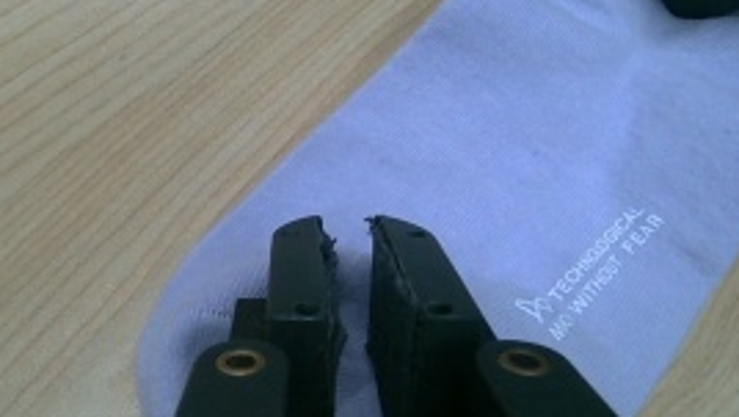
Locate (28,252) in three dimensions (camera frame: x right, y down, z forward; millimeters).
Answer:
(-71, 9, 116)

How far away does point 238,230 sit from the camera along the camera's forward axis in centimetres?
11.1

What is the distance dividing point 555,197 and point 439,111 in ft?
0.094

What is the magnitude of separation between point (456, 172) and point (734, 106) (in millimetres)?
65

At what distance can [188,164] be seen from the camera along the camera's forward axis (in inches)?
5.16

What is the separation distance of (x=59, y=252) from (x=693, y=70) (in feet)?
0.475

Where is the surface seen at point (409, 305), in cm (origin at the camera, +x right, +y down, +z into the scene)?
(0.5, 1.2, 7.8)

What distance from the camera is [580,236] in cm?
11.8

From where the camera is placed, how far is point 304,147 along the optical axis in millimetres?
126

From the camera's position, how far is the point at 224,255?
0.104 meters

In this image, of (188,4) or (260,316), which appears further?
(188,4)

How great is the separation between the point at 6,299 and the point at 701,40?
0.538 ft

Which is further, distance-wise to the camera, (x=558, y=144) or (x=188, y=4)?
(x=188, y=4)

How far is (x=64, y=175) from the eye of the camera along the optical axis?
12.5cm

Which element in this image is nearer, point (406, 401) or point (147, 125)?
point (406, 401)

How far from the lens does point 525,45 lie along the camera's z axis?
14.2cm

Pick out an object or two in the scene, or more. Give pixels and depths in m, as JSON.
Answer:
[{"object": "sock", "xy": [561, 167], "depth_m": 0.127}]

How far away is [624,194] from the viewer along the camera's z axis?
0.409 feet
